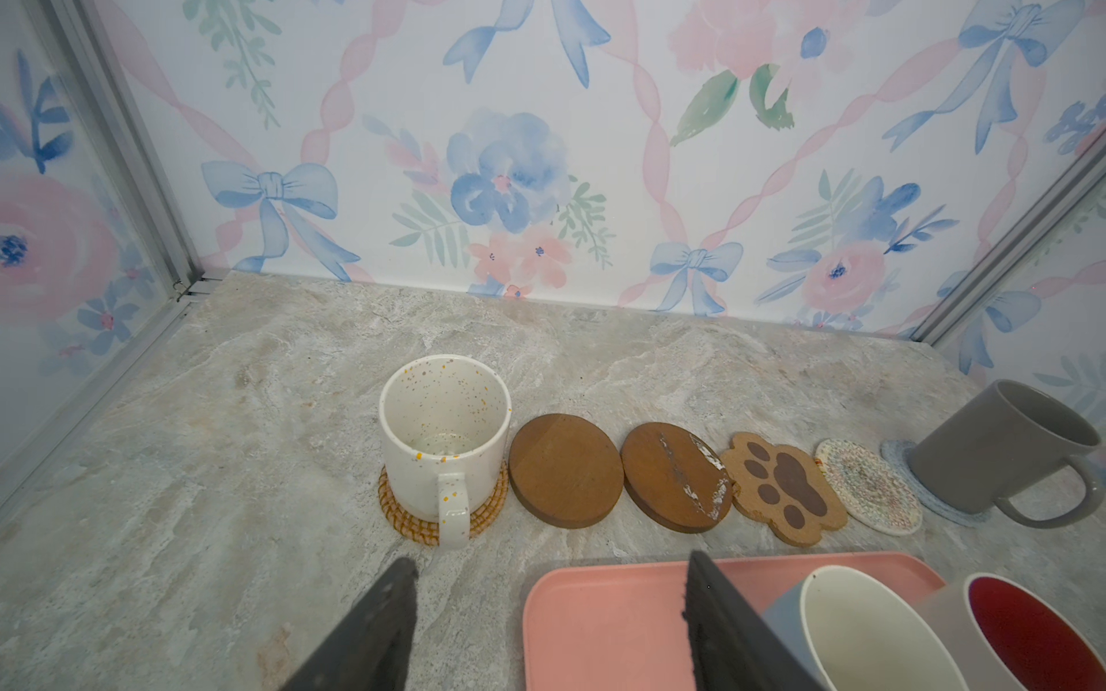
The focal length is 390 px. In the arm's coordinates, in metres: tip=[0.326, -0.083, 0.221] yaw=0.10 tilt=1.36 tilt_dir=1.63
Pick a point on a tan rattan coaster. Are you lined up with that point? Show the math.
Tan rattan coaster: pixel (413, 526)
Going straight down, the gripper lands: below the image
Error right in the image ~ -0.066 m
Error up in the image ~ 0.110 m
Image right, in the arm's axes = (cos(yaw), sin(yaw)) = (cos(0.10), sin(0.10)) = (0.995, 0.100)
Image up, in the arm's axes = (-sin(yaw), cos(yaw)) = (-0.100, 0.995)
Move = error right * image right + error up * image up = -0.066 * (0.995, 0.100) + 0.110 * (-0.100, 0.995) = (-0.077, 0.103) m
Target = tip + move = (0.326, -0.083) + (-0.077, 0.103) = (0.249, 0.020) m
Distance to move = sqrt((-0.077)**2 + 0.103**2) = 0.129 m
Lined up (within 0.02 m)? 0.129 >= 0.02, so no
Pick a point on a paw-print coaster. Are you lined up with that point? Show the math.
Paw-print coaster: pixel (784, 488)
Going straight down, the gripper lands: below the image
Error right in the image ~ 0.282 m
Error up in the image ~ 0.178 m
Image right, in the arm's axes = (cos(yaw), sin(yaw)) = (cos(0.10), sin(0.10)) = (0.995, 0.100)
Image up, in the arm's axes = (-sin(yaw), cos(yaw)) = (-0.100, 0.995)
Move = error right * image right + error up * image up = 0.282 * (0.995, 0.100) + 0.178 * (-0.100, 0.995) = (0.263, 0.205) m
Target = tip + move = (0.326, -0.083) + (0.263, 0.205) = (0.589, 0.122) m
Distance to move = sqrt(0.263**2 + 0.205**2) = 0.333 m
Lined up (within 0.02 m)? 0.333 >= 0.02, so no
